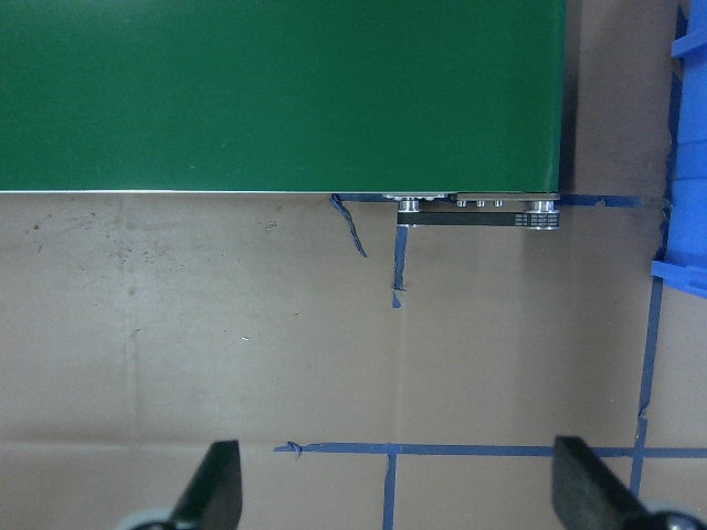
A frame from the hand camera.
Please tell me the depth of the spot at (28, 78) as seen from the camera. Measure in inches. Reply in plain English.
Roughly 15.0 in from the viewpoint.
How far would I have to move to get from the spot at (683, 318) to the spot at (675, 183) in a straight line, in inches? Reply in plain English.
The distance is about 4.9 in.
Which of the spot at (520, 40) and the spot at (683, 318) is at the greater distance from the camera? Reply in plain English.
Farther: the spot at (683, 318)
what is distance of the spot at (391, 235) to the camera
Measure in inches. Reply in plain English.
Close to 18.3 in.
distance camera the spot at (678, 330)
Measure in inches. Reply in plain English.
Somewhere near 18.8 in.
